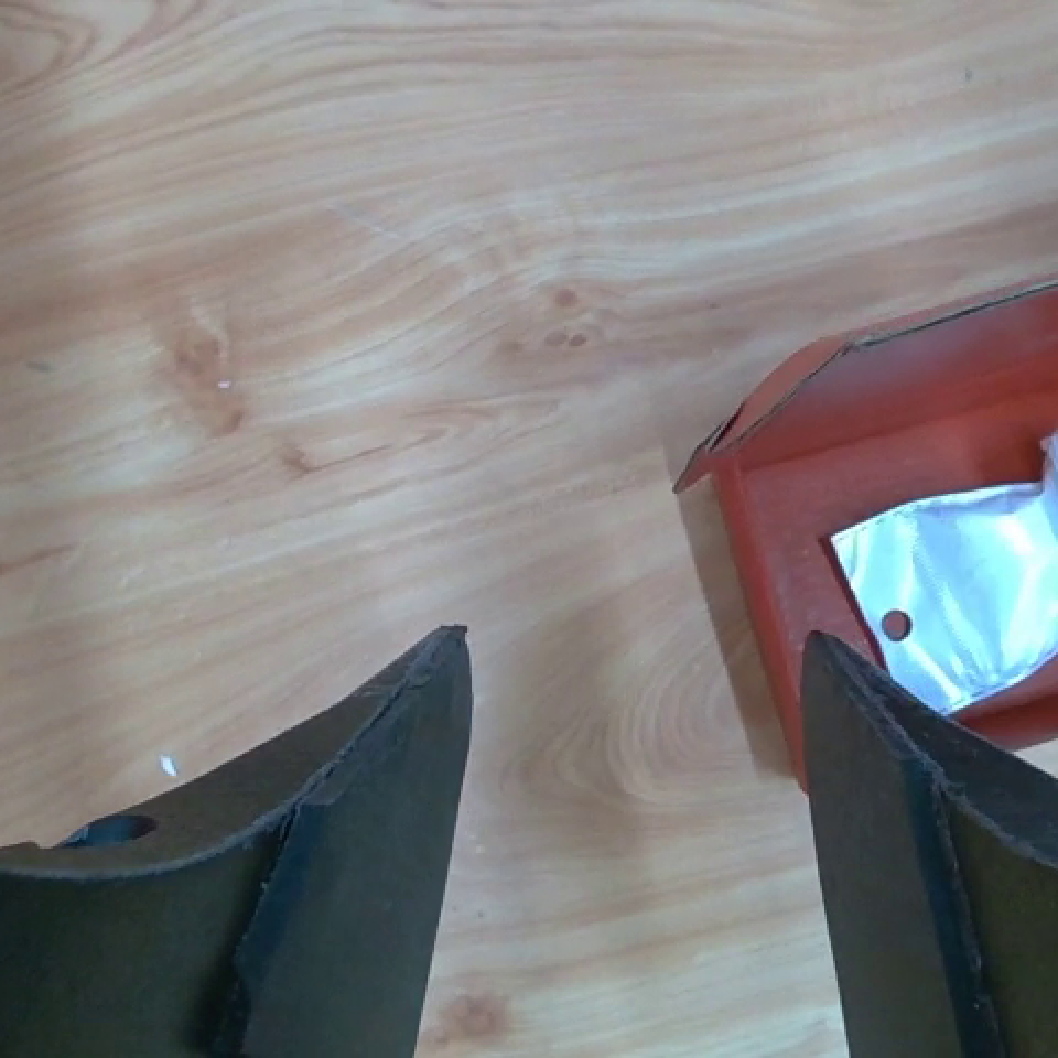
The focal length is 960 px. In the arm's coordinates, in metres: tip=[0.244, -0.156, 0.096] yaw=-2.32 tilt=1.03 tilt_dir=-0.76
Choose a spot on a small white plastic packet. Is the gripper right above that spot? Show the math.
Small white plastic packet: at (992, 574)
Going straight down, the gripper lands at: (626, 656)
Gap right in the image ≈ 0.088 m
Gap up in the image ≈ 0.021 m
Image right, in the arm's axes = (cos(yaw), sin(yaw)) = (cos(-2.32), sin(-2.32)) = (-0.681, -0.732)
Image up, in the arm's axes = (-sin(yaw), cos(yaw)) = (0.732, -0.681)
Move = gap right × image right + gap up × image up = 0.088 × (-0.681, -0.732) + 0.021 × (0.732, -0.681) = (-0.045, -0.079) m
Target = tip + move = (0.244, -0.156) + (-0.045, -0.079) = (0.199, -0.235) m
Distance to move = √((-0.045)² + (-0.079)²) = 0.091 m
Lined up (within 0.02 m)? 0.091 ≥ 0.02, so no
